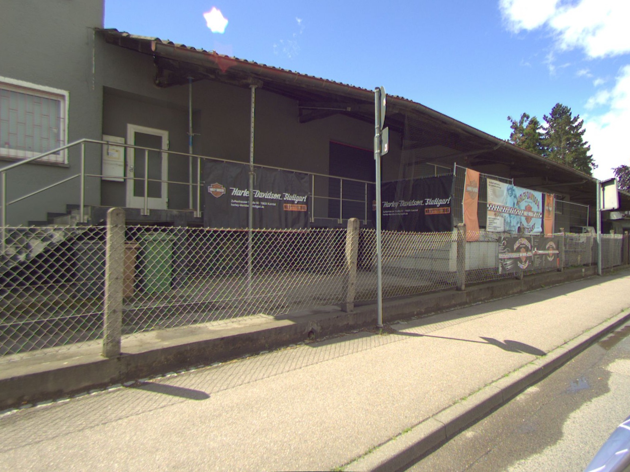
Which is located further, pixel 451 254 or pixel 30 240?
pixel 451 254

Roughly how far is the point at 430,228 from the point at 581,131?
220 feet

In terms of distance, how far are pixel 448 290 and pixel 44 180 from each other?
7.92 meters

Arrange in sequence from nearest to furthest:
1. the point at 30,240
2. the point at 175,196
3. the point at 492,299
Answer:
the point at 30,240 < the point at 492,299 < the point at 175,196

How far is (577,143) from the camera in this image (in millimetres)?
61429

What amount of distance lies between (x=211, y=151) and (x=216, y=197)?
2241 millimetres

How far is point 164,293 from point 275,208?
3.07m

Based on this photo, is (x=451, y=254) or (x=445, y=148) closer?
(x=451, y=254)

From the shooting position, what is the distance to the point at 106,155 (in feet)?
27.8

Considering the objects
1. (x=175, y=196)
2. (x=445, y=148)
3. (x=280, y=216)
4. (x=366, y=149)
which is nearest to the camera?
(x=280, y=216)

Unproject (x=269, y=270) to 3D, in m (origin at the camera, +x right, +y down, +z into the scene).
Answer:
(-1.26, 0.90, 10.74)

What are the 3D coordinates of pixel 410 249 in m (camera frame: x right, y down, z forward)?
(2.51, 0.35, 10.28)

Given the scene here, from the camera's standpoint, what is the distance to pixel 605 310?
7.29 m

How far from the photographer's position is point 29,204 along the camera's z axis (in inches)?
287

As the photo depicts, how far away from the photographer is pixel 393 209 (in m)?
10.6

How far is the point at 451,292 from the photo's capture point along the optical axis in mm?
7168

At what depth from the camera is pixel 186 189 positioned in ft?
32.1

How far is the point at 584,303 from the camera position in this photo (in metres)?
7.84

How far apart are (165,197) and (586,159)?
228 feet

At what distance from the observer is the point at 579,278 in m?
12.1

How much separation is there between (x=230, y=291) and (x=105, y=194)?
3731 mm

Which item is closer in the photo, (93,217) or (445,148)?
(93,217)

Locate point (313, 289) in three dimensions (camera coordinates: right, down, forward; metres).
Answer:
(-0.03, 1.02, 7.72)
